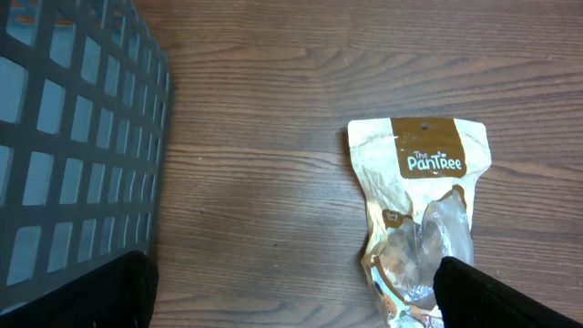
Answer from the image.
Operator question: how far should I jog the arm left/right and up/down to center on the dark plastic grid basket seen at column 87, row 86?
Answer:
Approximately 122mm to the left and 37mm up.
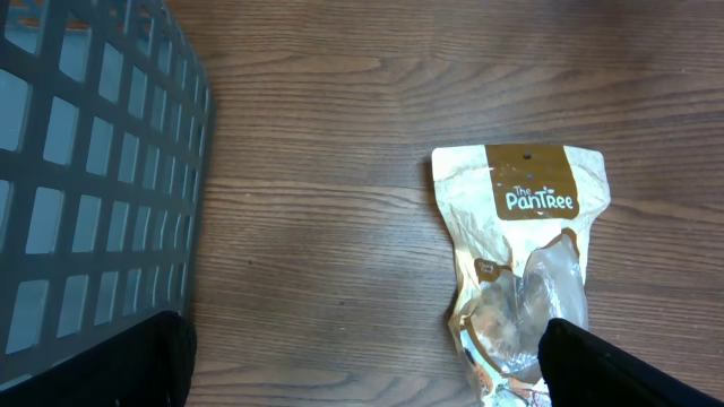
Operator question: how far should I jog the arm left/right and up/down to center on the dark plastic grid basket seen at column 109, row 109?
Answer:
Approximately 123mm to the left and 36mm up.
